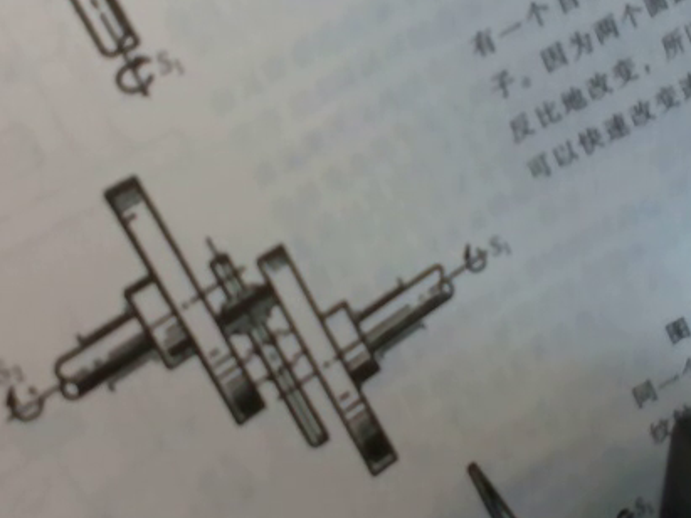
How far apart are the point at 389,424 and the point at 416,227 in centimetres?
1.9

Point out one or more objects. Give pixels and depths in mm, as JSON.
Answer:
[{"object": "page", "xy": [305, 83], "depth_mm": 94}]

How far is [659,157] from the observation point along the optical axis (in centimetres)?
10.9

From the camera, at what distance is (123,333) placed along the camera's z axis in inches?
3.77

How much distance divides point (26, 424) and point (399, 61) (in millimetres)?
49

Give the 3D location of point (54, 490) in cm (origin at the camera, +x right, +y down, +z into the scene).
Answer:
(-2.7, 2.1, 9.4)

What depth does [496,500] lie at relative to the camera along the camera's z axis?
0.104m

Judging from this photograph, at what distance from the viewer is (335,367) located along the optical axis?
0.097m

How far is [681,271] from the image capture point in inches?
4.37

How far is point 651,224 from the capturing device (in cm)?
10.9

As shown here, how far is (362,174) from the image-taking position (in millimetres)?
97

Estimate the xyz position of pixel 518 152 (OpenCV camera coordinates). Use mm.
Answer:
(17, -11, 103)

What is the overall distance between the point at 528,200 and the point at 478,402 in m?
0.021

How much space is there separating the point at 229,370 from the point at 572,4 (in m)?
0.055

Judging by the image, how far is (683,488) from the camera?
4.16 inches
